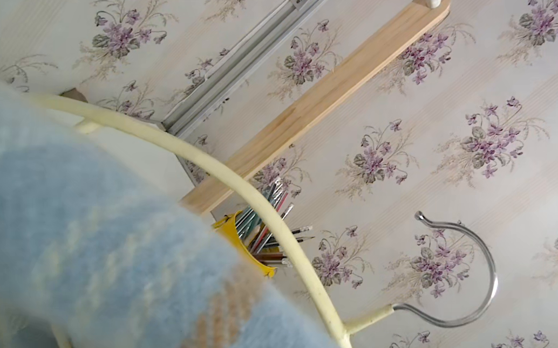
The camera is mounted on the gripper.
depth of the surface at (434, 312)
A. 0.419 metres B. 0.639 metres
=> B
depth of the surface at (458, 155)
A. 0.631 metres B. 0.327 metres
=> A
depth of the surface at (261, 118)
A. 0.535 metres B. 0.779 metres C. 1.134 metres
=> B
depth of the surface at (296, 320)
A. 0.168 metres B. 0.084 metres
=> B
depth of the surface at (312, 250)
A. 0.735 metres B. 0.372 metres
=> A
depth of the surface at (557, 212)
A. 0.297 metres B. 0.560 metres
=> B
